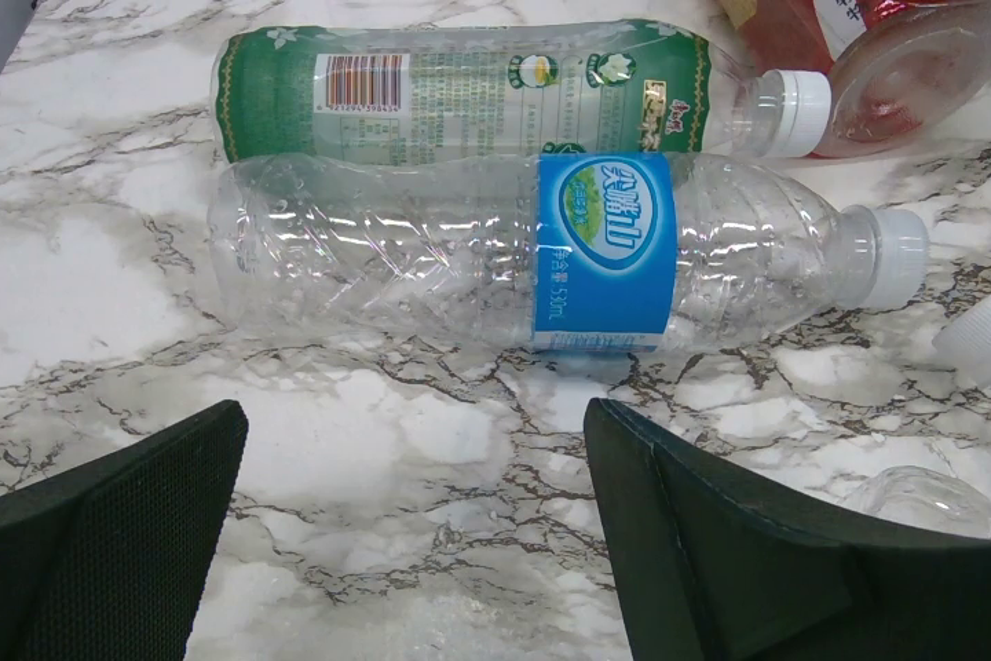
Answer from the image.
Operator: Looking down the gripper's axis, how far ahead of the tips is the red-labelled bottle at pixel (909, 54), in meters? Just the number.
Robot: 0.128
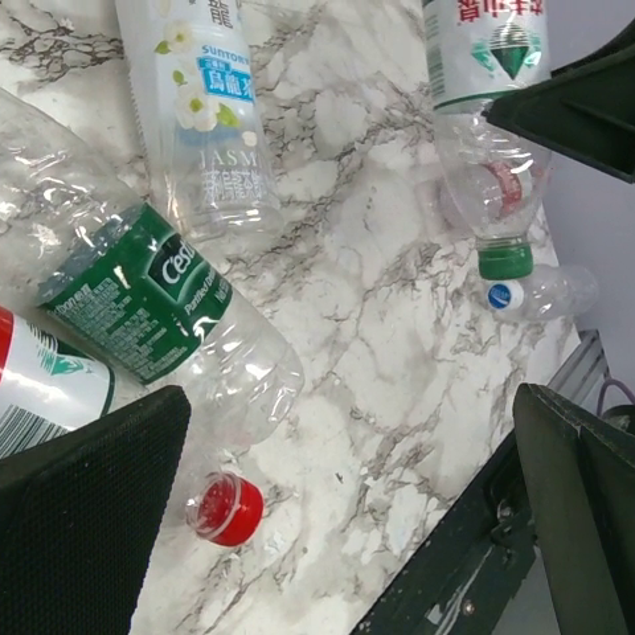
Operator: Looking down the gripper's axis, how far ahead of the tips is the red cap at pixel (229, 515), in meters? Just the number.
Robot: 0.021
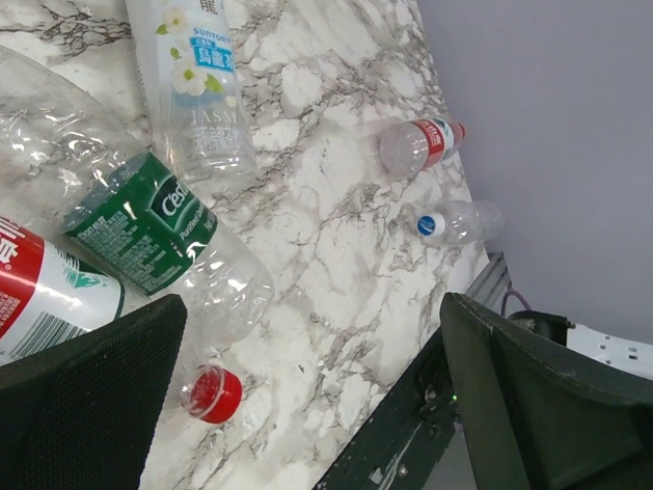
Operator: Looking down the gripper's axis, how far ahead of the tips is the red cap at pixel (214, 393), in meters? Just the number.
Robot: 0.021
